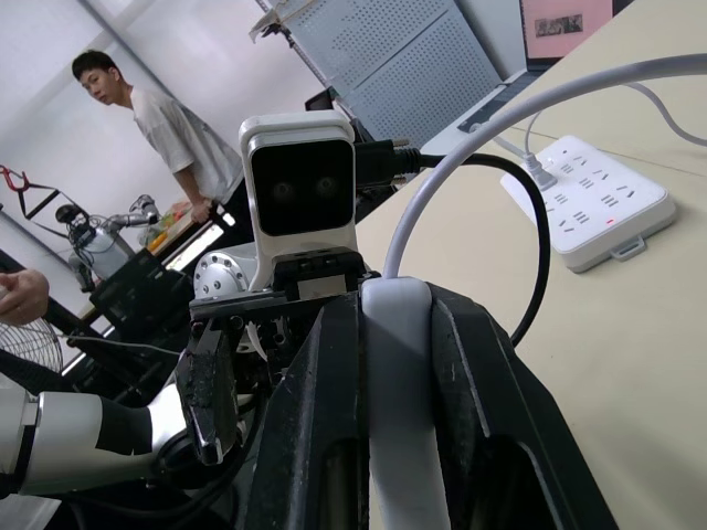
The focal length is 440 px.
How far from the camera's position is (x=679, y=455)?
0.722 ft

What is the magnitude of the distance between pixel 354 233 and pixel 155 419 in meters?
0.242

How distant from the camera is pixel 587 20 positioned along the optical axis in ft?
3.128

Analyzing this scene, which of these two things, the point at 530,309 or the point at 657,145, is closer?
the point at 530,309

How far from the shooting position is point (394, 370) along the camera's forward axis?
8.2cm

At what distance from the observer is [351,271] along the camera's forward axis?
7.15 inches

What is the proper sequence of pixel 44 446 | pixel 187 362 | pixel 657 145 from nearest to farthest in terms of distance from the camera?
pixel 187 362, pixel 44 446, pixel 657 145

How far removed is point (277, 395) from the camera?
0.224 ft

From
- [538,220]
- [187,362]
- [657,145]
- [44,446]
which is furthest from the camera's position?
[657,145]

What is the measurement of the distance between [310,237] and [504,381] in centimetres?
13.1

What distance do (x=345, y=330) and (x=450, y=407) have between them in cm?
2.2

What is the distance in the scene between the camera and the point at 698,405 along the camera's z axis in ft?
0.752

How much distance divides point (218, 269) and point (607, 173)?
12.74 inches

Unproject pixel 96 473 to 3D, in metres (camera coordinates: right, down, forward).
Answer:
(-0.171, 0.144, 0.295)

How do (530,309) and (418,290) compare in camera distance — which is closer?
(418,290)

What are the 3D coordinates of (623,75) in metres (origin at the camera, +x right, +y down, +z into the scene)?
(0.056, -0.038, 0.087)

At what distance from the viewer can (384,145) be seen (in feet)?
0.611

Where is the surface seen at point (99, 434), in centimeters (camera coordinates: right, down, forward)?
(-17.0, 11.8, 29.7)

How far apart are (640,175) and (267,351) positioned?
32.4 cm

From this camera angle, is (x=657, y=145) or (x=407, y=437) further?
(x=657, y=145)

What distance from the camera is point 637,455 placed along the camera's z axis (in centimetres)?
23.2

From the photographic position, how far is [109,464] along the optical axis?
0.299 meters

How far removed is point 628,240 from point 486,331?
315mm
